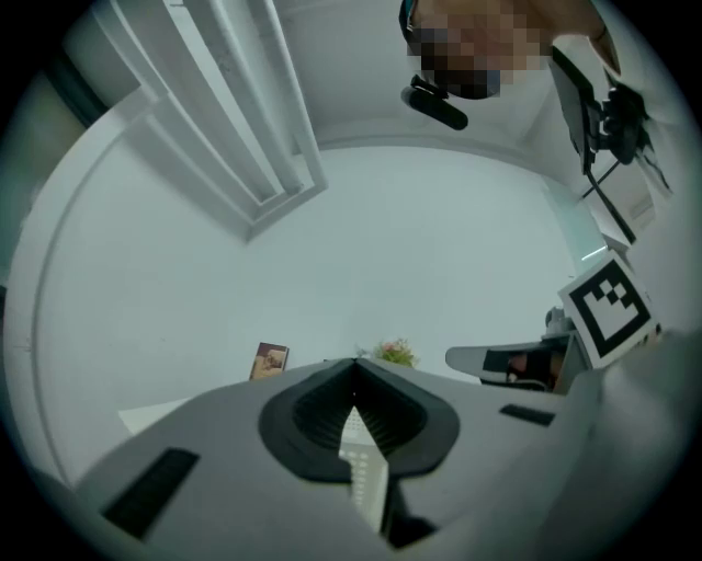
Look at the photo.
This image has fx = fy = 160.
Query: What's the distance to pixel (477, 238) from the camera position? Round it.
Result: Approx. 81 centimeters
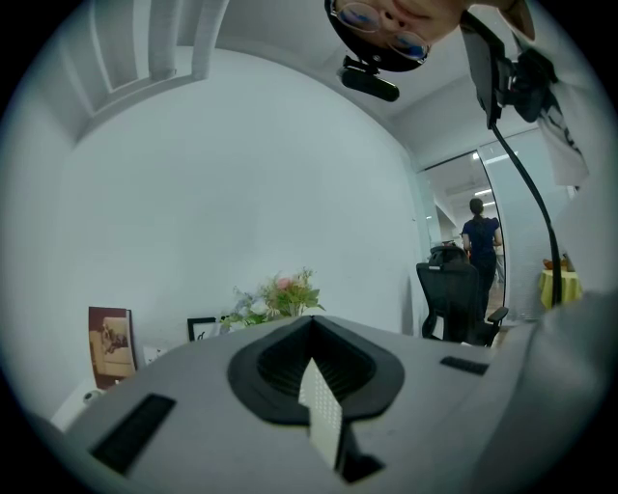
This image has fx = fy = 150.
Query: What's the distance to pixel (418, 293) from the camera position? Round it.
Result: Approx. 121 centimeters
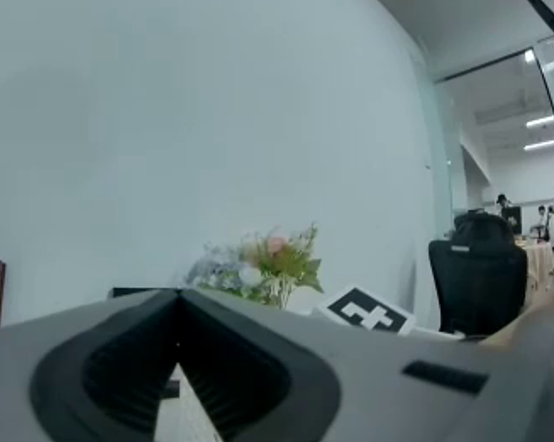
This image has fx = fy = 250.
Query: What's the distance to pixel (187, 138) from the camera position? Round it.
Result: Approx. 48 centimeters
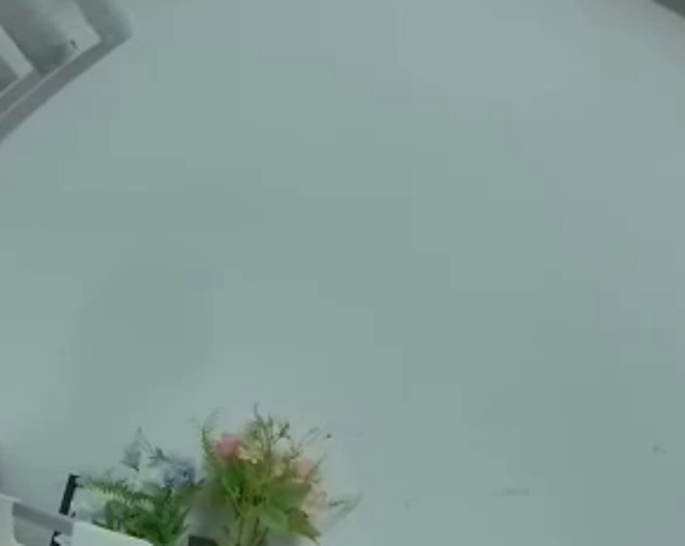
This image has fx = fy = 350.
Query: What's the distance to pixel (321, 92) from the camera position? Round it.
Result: Approx. 72 centimeters
